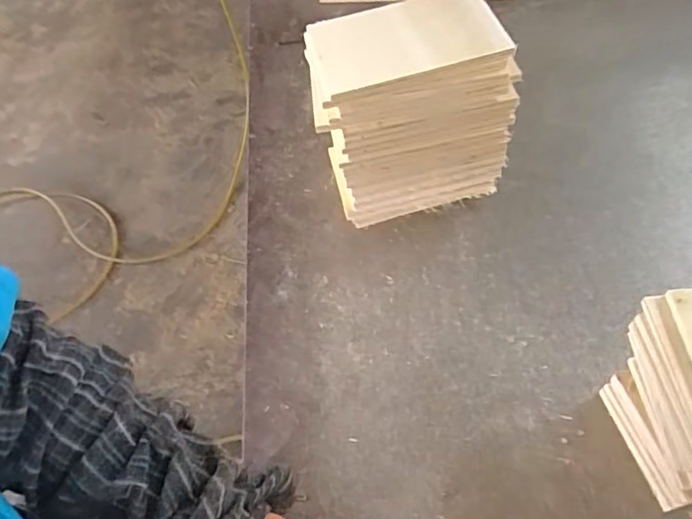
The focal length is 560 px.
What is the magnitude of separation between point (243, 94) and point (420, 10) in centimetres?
157.4

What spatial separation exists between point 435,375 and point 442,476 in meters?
0.101

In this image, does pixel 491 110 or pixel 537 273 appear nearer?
pixel 491 110

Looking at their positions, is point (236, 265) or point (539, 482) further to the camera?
point (236, 265)

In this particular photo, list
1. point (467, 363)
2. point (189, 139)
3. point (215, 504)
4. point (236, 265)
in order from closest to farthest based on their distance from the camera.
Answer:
1. point (215, 504)
2. point (467, 363)
3. point (236, 265)
4. point (189, 139)

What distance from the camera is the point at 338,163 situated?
0.599 m

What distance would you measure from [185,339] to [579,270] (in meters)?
1.153

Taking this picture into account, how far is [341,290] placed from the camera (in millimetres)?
664

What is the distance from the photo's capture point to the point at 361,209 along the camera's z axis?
0.671 metres

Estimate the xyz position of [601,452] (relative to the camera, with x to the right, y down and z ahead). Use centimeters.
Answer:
(24.3, 18.4, 53.2)

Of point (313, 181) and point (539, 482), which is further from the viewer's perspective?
point (313, 181)

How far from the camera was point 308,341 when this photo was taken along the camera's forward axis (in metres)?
0.636

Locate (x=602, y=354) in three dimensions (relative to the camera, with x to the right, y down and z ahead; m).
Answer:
(0.269, 0.100, 0.585)

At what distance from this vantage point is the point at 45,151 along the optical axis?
195.1 centimetres

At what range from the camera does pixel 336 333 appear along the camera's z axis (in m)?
0.633

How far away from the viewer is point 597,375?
57.1cm

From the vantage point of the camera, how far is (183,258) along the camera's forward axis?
1646 millimetres

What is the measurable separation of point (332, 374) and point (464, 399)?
14.1 centimetres

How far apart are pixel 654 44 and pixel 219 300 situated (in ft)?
3.899

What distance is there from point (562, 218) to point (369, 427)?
356 mm

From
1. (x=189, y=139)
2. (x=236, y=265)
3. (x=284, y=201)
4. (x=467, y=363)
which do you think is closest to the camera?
(x=467, y=363)

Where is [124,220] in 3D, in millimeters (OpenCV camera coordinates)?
(-695, -122, 1767)

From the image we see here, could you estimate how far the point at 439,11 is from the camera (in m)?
0.571
